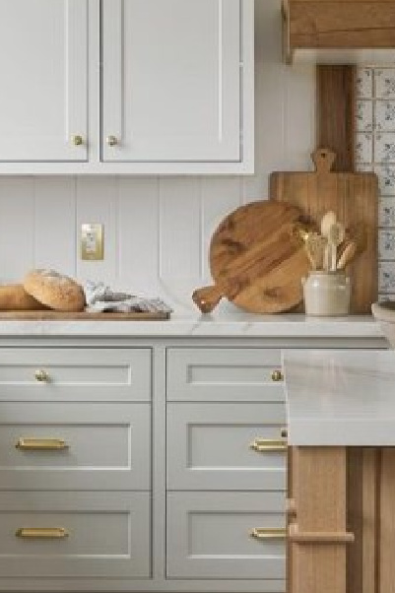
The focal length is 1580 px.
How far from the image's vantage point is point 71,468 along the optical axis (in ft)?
14.6

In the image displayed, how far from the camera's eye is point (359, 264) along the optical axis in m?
4.93

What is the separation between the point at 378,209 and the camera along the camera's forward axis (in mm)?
4967

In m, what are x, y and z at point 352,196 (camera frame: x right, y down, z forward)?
(0.49, -0.31, 4.95)

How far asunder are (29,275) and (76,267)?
0.35m

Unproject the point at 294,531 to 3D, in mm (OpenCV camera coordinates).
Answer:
(143, 348, 2332)

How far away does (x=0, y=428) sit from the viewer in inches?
176

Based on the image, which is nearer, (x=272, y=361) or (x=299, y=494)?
(x=299, y=494)

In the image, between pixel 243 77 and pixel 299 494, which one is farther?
pixel 243 77

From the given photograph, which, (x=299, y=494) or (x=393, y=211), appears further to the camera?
(x=393, y=211)

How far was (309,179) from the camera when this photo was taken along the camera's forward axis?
4953 millimetres

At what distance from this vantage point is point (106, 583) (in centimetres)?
446

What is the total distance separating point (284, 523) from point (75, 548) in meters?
0.59

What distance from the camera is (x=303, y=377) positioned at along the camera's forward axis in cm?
277

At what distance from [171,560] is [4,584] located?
0.48 meters

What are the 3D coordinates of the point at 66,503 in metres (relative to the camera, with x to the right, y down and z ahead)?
(-0.37, 0.58, 4.46)

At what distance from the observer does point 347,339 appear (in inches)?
175

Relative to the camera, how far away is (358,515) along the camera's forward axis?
94.8 inches

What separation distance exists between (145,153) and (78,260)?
1.71 ft

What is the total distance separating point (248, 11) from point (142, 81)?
375 mm

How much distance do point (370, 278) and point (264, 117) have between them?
2.01 ft
